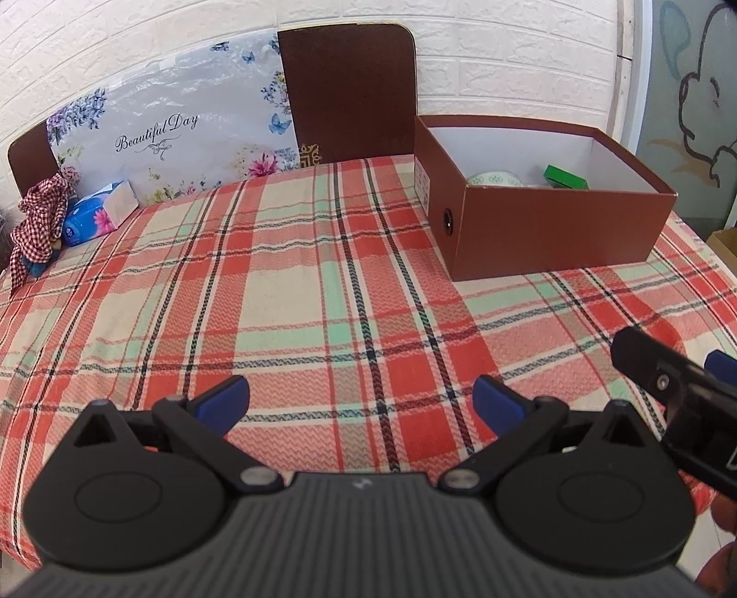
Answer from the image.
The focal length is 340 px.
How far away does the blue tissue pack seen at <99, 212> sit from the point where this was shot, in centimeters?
The depth is 43.9 centimeters.
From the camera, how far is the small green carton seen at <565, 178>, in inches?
It's roughly 14.7 inches from the lens.
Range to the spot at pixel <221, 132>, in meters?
It's 0.488 meters away.
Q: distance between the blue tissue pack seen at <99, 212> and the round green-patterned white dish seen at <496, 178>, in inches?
Just about 22.8 inches.
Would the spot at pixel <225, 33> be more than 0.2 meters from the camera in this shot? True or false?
True
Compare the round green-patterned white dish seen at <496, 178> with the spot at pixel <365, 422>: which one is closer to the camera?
The spot at pixel <365, 422> is in front.
